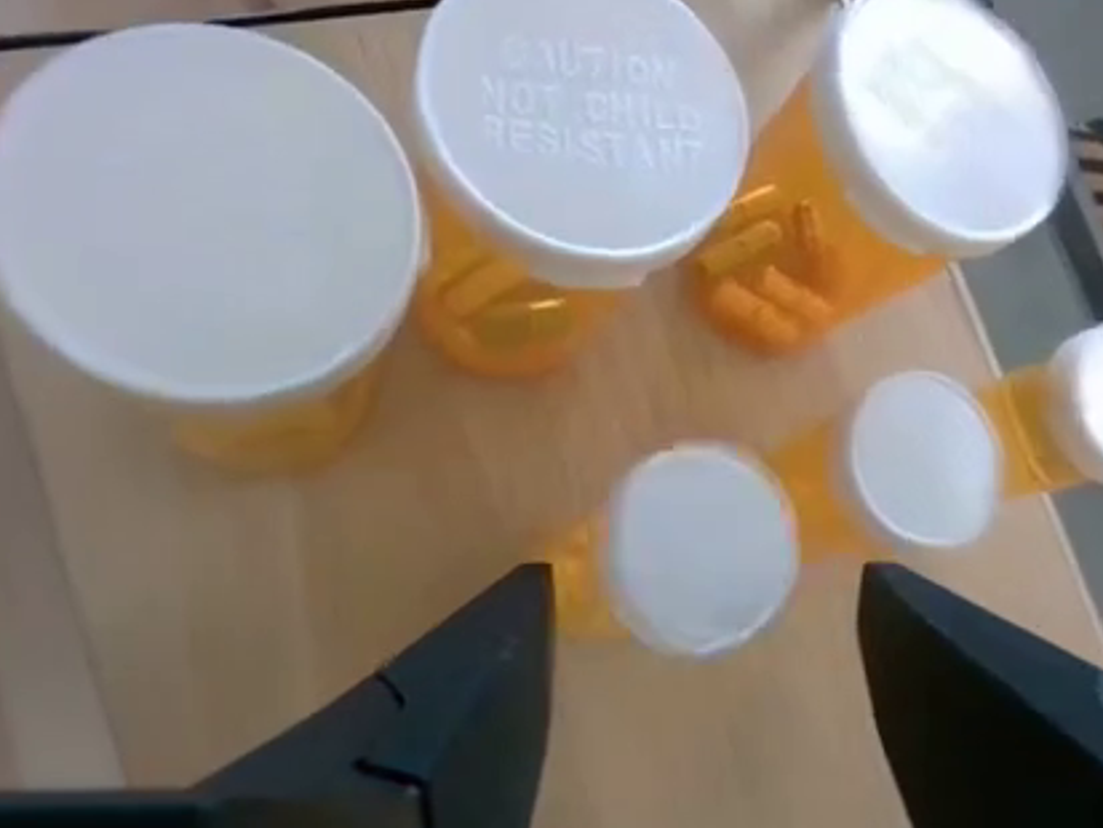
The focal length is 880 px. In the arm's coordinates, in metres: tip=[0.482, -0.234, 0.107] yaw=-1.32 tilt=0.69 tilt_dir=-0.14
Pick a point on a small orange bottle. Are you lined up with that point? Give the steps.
Small orange bottle: pixel (701, 543)
Going straight down, the gripper lands at: (733, 623)
Error right in the image ≈ -0.005 m
Error up in the image ≈ 0.009 m
Image right, in the arm's axes = (cos(yaw), sin(yaw)) = (cos(-1.32), sin(-1.32)) = (0.248, -0.969)
Image up, in the arm's axes = (-sin(yaw), cos(yaw)) = (0.969, 0.248)
Move = error right · image right + error up · image up = -0.005 · (0.248, -0.969) + 0.009 · (0.969, 0.248) = (0.007, 0.007) m
Goal = tip + move = (0.482, -0.234) + (0.007, 0.007) = (0.489, -0.227) m
Distance to move = √(0.007² + 0.007²) = 0.010 m
Lined up (within 0.02 m)? 0.010 < 0.02, so yes
